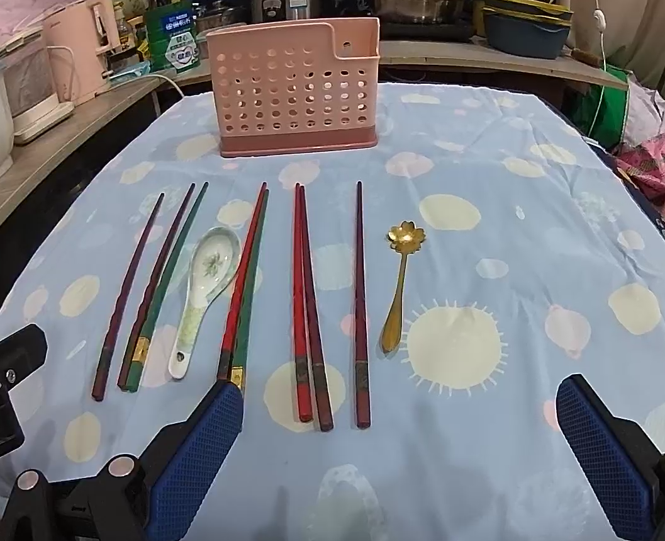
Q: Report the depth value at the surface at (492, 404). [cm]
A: 19.3 centimetres
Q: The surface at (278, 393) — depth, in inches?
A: 8.4 inches
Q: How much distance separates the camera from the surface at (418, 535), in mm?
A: 148 millimetres
